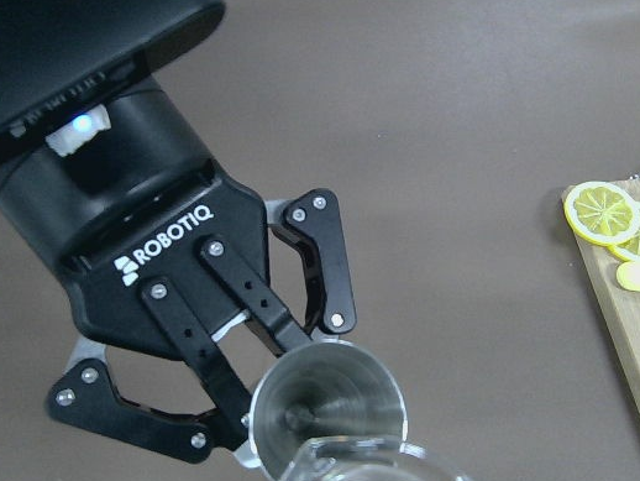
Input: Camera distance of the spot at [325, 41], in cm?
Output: About 55.1 centimeters
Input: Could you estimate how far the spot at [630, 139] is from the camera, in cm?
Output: About 52.4 centimeters
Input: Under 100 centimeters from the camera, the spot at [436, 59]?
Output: Yes
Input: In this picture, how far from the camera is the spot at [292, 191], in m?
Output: About 0.476 meters
